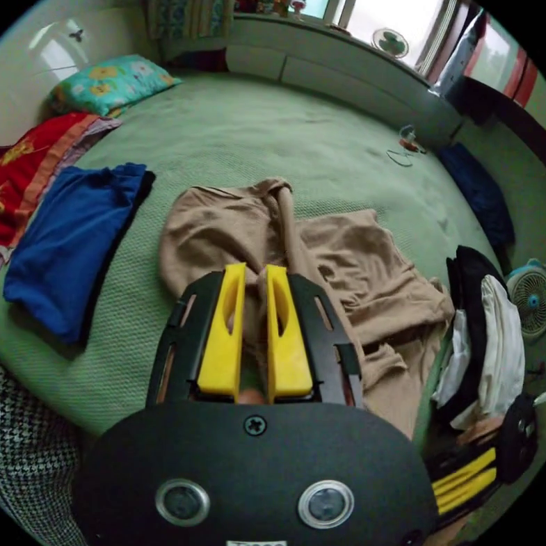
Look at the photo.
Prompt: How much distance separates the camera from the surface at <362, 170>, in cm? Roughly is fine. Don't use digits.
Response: fifty-eight centimetres

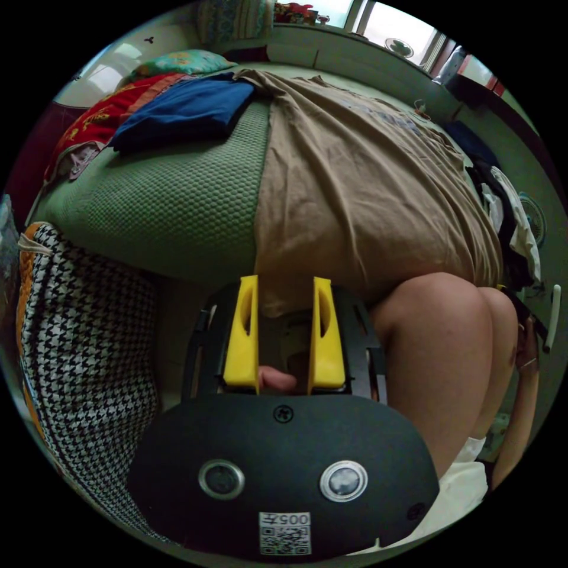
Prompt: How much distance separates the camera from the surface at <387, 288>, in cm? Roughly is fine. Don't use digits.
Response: twenty-two centimetres

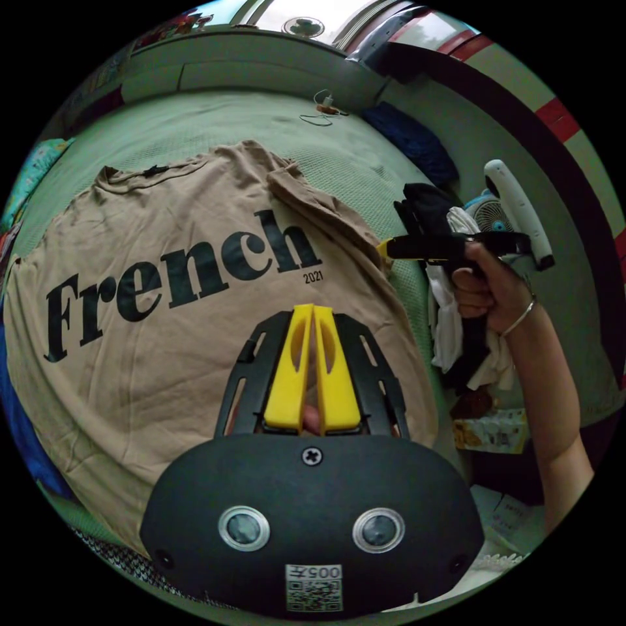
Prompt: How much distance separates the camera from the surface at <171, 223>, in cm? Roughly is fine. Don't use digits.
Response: nineteen centimetres

